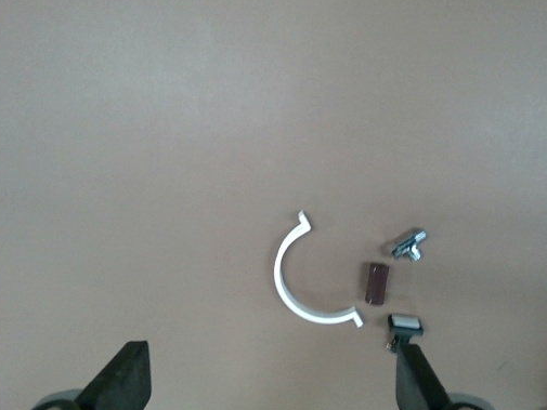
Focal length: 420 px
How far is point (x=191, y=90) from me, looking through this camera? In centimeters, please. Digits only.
63.1
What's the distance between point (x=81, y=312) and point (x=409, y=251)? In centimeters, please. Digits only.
54.0
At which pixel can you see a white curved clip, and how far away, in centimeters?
(x=282, y=285), 64.9 centimeters
